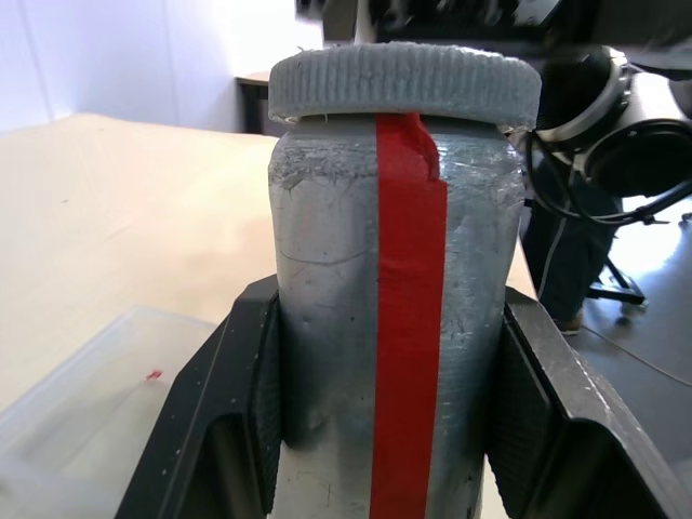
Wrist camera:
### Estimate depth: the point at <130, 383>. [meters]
0.236

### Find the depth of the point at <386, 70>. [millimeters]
61

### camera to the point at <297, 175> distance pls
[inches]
2.6

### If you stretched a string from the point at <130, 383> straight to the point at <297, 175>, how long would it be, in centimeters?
21.9

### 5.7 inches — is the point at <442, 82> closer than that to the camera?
yes

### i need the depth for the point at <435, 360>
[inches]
2.6

